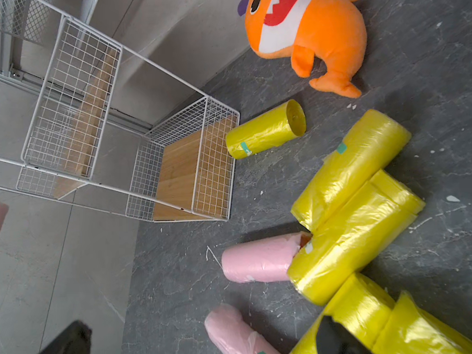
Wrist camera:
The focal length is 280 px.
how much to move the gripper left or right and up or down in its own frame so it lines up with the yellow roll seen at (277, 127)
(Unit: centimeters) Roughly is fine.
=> right by 9 / down by 3
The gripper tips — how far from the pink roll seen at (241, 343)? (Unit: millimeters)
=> 294
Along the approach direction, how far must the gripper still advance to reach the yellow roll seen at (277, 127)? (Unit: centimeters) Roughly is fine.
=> 32
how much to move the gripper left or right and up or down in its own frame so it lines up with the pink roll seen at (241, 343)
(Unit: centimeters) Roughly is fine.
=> right by 4 / down by 24
